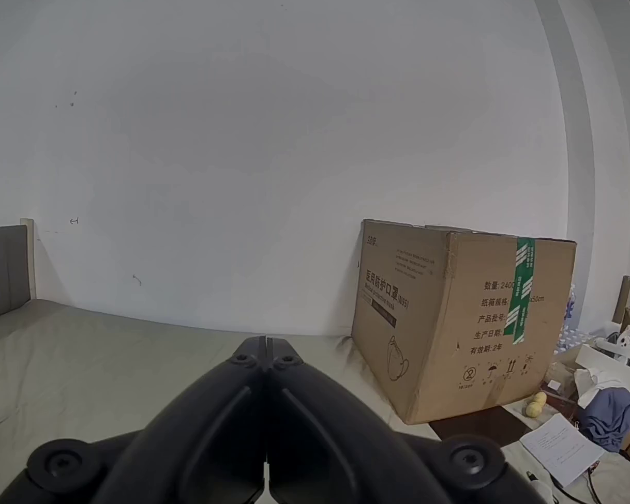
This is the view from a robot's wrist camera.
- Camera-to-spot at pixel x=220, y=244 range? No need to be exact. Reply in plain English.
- I'd say 44in.
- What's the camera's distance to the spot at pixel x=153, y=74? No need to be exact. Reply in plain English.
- It's 38in away.
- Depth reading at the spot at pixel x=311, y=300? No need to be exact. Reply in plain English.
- It's about 48in away.
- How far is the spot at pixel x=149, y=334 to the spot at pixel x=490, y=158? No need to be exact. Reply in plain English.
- 67in
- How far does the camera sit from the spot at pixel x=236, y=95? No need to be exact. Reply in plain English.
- 41in, roughly.
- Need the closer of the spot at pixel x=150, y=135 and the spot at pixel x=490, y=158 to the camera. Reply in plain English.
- The closer one is the spot at pixel x=150, y=135.
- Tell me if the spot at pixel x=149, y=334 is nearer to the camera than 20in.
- No.
